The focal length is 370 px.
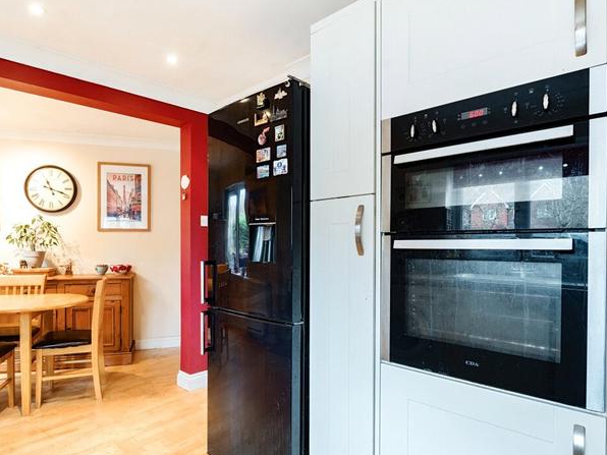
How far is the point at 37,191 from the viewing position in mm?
3874

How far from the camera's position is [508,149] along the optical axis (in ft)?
4.05

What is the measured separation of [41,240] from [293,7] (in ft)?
11.8

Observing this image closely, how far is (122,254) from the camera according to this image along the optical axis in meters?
4.25

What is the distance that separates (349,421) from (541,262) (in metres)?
0.94

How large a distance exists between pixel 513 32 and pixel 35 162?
179 inches

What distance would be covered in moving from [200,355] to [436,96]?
268 centimetres

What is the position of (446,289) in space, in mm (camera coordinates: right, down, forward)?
(479, 220, 1342)

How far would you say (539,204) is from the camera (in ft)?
3.90

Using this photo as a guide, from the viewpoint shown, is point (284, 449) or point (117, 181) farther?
point (117, 181)

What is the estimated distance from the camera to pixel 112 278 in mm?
3690

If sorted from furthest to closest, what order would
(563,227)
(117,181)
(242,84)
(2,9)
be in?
(117,181) > (242,84) > (2,9) > (563,227)

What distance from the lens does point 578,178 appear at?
1130 millimetres

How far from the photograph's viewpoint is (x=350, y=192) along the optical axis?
1.56 m

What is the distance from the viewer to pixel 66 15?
2.08 metres

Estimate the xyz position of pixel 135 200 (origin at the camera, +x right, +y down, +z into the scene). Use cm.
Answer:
(-208, -33, 436)

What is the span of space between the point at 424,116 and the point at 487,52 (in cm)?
25

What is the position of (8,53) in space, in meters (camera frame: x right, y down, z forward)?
(-1.95, -1.14, 2.28)

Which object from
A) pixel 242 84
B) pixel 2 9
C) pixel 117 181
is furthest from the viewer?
pixel 117 181

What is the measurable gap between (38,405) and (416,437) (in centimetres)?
273

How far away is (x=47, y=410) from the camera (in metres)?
2.47

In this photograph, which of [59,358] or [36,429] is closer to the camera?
[36,429]

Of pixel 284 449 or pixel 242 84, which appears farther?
pixel 242 84
